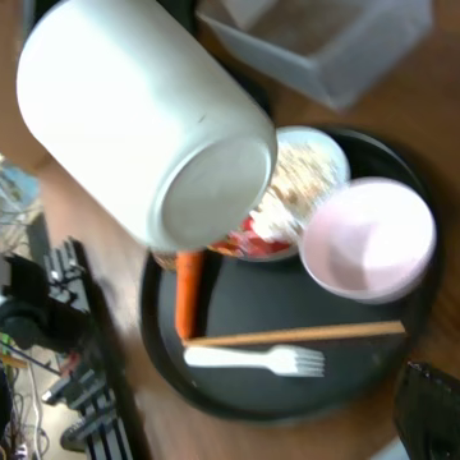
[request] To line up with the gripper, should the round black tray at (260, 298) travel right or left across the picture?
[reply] left
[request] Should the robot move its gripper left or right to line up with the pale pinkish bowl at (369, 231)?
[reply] right
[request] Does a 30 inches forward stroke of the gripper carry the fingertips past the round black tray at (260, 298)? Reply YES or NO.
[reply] YES
